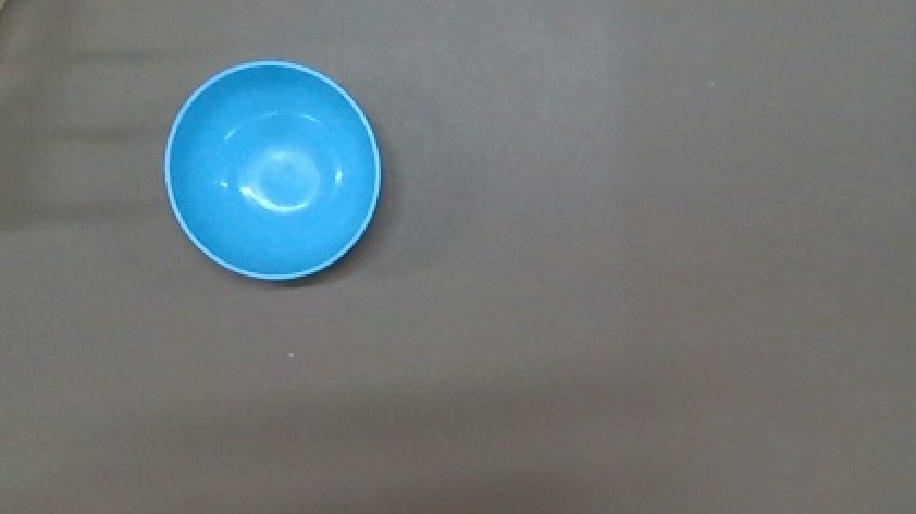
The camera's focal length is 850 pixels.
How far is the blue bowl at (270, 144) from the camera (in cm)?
53.3
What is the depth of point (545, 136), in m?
0.574
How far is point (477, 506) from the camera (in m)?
0.613
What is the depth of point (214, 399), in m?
0.596
